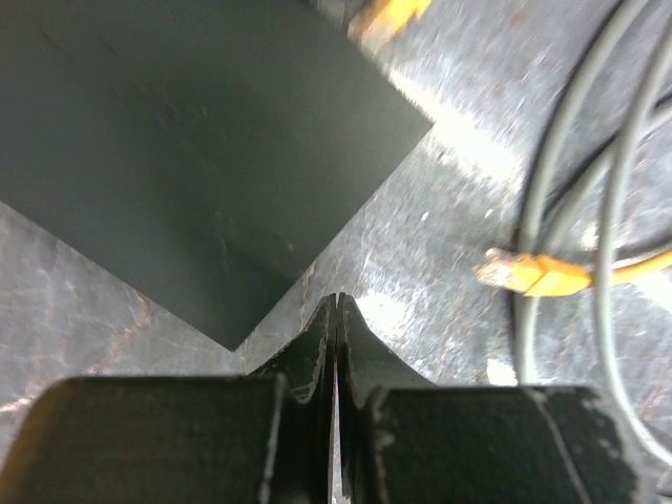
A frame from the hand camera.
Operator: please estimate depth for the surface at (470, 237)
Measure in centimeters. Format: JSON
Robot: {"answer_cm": 16.5}
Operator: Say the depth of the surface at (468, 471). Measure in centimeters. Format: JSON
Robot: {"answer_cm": 2.9}
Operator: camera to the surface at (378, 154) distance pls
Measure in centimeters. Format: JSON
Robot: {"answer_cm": 12.4}
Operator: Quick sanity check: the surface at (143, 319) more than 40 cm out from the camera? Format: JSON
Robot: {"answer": false}
